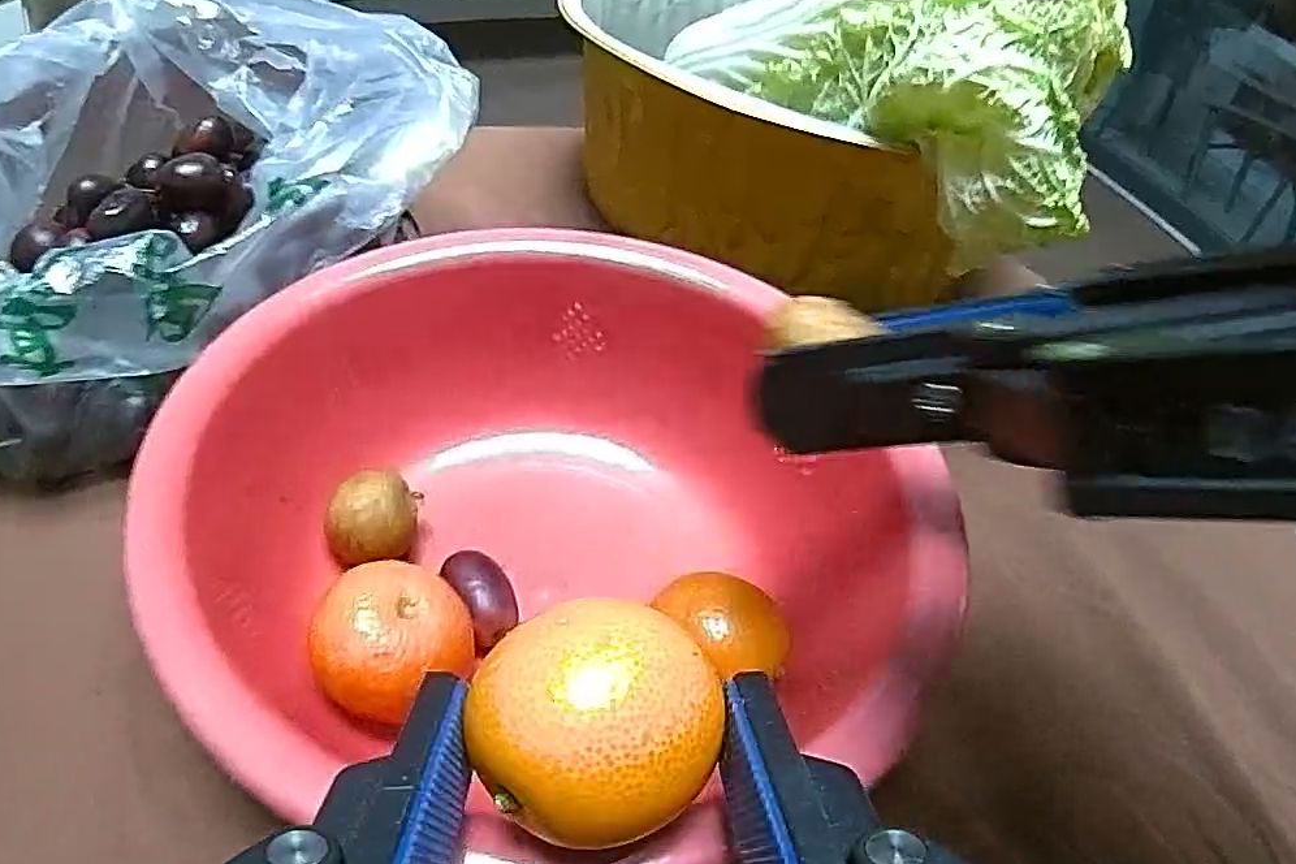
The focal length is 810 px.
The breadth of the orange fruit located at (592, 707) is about 0.04 m.
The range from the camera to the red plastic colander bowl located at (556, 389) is 0.26 m.
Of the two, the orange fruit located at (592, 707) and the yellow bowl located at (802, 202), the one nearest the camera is the orange fruit.
